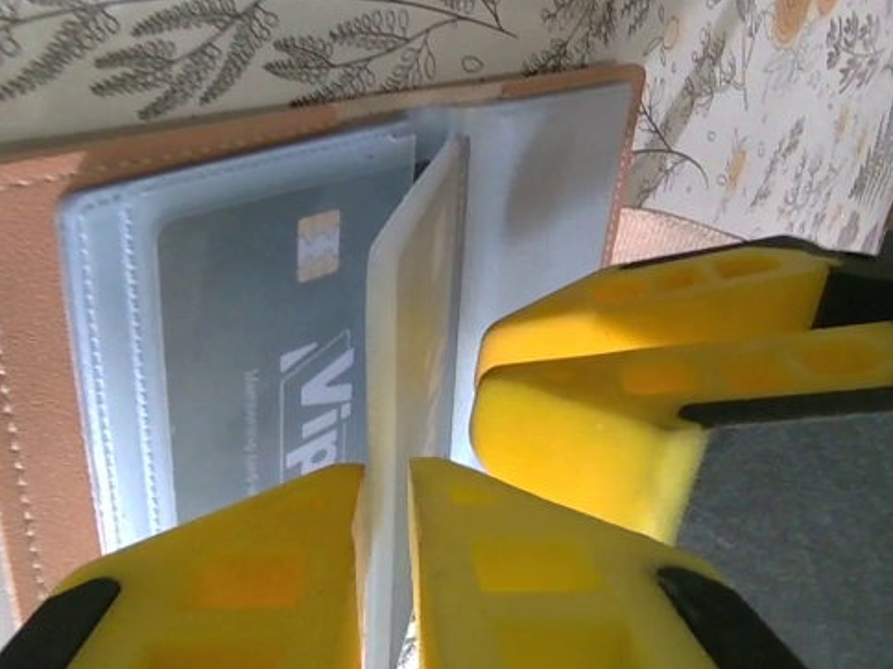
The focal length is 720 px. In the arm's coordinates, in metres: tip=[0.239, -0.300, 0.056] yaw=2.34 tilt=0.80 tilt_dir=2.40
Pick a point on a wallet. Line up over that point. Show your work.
Wallet: at (214, 306)
Where the gripper would land: (251, 400)
Offset right in the picture ≈ -0.005 m
Offset up in the picture ≈ 0.019 m
Picture right, in the arm's axes = (cos(yaw), sin(yaw)) = (cos(2.34), sin(2.34)) = (-0.696, 0.718)
Picture up, in the arm's axes = (-sin(yaw), cos(yaw)) = (-0.718, -0.696)
Move = offset right * picture right + offset up * picture up = -0.005 * (-0.696, 0.718) + 0.019 * (-0.718, -0.696) = (-0.010, -0.017) m
New position = tip + move = (0.239, -0.300) + (-0.010, -0.017) = (0.229, -0.317) m
Distance to move = sqrt((-0.010)^2 + (-0.017)^2) = 0.01972 m
Lined up to begin with (within 0.02 m)? 0.01972 < 0.02, so yes
